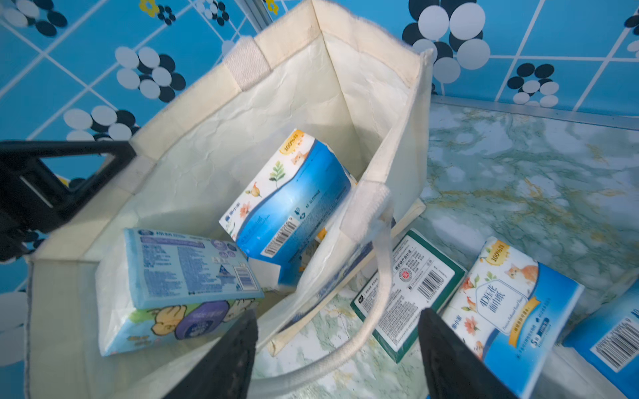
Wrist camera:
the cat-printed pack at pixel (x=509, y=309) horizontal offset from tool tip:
Right: 195 mm
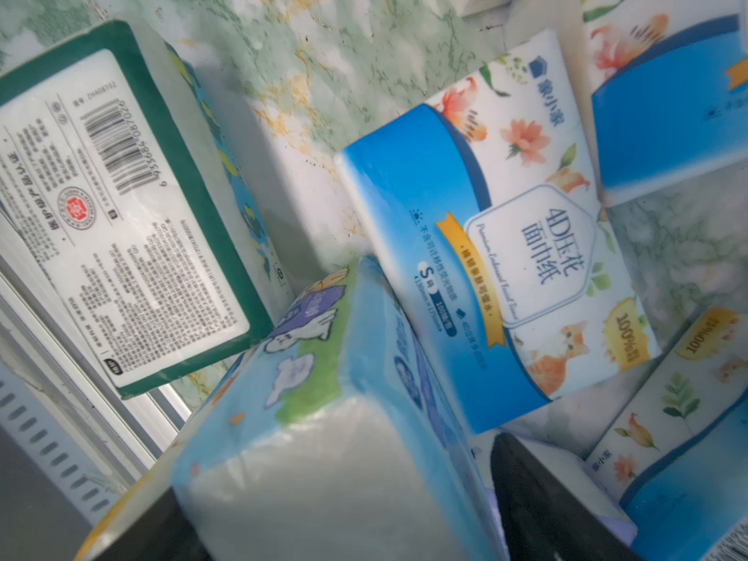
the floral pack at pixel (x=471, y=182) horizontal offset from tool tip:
Right: 44 mm
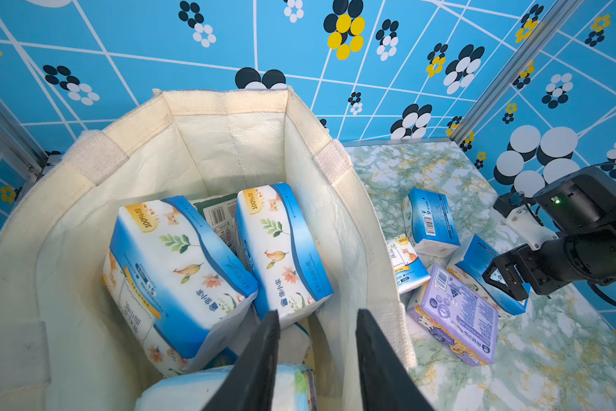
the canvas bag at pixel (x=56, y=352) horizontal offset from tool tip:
Left: 162 mm
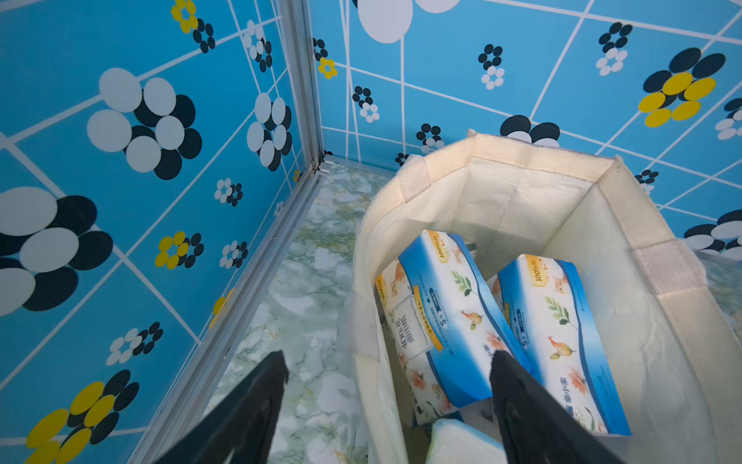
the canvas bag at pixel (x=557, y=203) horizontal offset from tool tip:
Right: 208 mm
